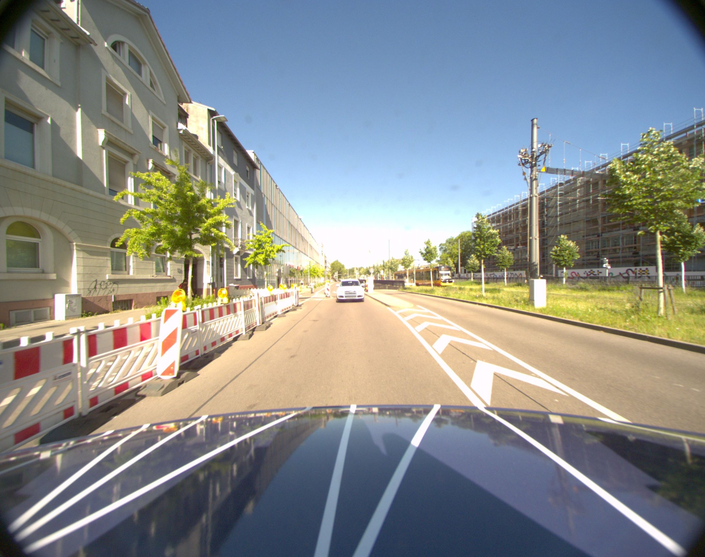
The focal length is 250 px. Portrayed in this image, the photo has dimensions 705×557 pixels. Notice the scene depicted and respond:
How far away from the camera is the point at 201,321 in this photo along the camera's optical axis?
5153 millimetres

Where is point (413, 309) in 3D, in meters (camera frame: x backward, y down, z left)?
(-13.03, 1.47, -3.11)

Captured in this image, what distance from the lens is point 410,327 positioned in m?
8.42

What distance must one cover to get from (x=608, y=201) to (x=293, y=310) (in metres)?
13.7

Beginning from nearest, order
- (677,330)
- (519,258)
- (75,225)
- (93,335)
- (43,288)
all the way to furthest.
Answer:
(677,330) → (93,335) → (43,288) → (75,225) → (519,258)

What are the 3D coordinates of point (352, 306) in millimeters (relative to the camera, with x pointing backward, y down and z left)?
(-15034, 1550, 88)

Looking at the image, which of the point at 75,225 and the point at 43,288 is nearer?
the point at 43,288

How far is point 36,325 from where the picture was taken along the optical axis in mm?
8528

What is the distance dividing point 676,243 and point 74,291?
35.9 metres

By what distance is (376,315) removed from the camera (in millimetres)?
11260

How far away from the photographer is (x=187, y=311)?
999cm

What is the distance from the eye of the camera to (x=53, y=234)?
9099 millimetres

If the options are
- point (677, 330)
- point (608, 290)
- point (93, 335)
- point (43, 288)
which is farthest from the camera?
point (608, 290)

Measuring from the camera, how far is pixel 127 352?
3.48 meters

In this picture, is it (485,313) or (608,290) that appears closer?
(485,313)

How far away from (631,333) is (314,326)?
29.7 feet

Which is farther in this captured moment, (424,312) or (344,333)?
(424,312)

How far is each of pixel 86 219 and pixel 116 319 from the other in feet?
14.0

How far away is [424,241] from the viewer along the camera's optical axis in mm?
28188

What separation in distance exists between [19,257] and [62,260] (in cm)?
98

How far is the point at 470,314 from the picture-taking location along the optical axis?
10576 millimetres

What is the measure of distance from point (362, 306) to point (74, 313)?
12.5 metres

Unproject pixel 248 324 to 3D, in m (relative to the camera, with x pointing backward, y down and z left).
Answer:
(-7.39, 1.29, 3.13)
